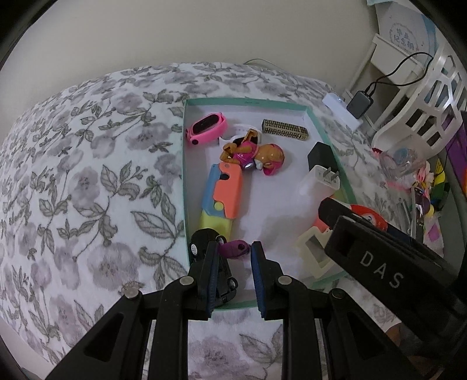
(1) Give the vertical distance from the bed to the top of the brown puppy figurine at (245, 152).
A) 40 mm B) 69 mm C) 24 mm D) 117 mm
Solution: A
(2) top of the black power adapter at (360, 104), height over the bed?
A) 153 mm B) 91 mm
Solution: B
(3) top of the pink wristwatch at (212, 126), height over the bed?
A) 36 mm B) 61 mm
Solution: A
